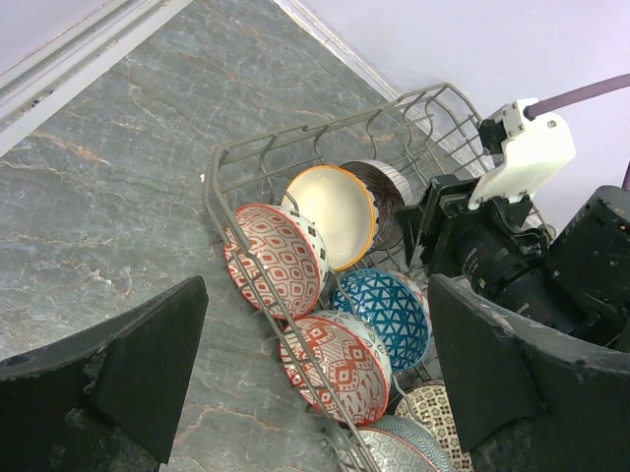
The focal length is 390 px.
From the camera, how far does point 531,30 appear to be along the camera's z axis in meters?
0.50

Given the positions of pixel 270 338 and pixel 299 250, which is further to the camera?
pixel 270 338

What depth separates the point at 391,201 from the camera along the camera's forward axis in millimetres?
426

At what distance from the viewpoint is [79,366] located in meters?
0.08

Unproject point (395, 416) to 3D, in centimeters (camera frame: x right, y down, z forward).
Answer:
(7.0, 17.1, 35.9)

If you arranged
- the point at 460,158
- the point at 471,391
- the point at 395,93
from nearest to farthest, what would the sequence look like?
the point at 471,391 → the point at 395,93 → the point at 460,158

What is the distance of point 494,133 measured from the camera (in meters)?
0.26

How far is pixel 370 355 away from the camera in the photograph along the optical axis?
0.32 m

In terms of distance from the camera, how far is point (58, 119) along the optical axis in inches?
14.77

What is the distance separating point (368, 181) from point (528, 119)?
20.5 cm

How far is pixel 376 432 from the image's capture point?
0.34m

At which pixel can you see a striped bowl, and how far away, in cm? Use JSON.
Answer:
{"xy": [386, 182], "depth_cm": 41.8}

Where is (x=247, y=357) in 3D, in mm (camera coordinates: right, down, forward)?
(-74, 124, 388)

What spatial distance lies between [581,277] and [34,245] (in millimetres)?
419

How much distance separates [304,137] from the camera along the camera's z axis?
0.49 metres

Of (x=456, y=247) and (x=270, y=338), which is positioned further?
(x=270, y=338)

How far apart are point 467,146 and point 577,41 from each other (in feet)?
0.69

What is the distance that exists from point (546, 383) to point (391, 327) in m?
0.34
